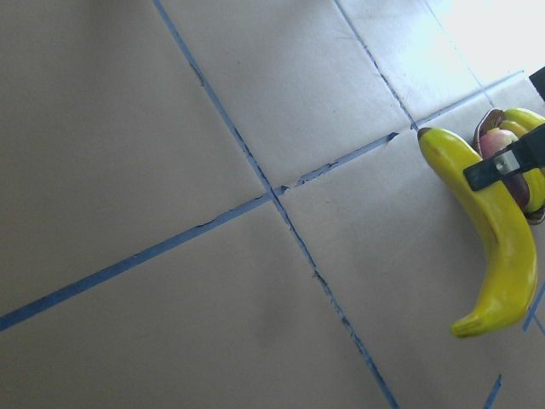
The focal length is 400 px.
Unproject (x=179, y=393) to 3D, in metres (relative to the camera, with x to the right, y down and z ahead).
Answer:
(-0.081, 0.160, 0.341)

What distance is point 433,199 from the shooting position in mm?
680

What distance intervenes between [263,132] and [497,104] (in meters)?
0.79

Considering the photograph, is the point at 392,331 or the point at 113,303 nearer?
the point at 113,303

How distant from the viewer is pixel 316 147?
56.9 centimetres

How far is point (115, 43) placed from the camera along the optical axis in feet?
1.48

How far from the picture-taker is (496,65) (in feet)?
3.75

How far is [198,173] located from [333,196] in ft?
0.65

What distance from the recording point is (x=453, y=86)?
0.91 m

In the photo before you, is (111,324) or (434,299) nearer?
(111,324)

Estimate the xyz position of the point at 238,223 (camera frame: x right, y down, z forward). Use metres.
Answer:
(-0.038, 0.019, 0.444)

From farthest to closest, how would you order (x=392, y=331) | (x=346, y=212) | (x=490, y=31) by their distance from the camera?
(x=490, y=31), (x=346, y=212), (x=392, y=331)

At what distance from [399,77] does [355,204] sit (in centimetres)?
36.3

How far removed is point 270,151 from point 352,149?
159 mm

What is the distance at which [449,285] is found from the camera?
607mm

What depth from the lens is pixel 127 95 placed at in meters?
0.43

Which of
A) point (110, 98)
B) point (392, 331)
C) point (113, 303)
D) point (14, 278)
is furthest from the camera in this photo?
point (392, 331)

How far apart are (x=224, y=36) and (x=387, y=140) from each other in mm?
317

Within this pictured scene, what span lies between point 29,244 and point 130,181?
10.7 cm

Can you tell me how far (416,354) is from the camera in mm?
512

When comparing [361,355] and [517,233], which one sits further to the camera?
[361,355]

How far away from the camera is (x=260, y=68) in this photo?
0.57 m

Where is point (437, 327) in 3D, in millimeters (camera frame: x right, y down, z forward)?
(230, 169, 553)
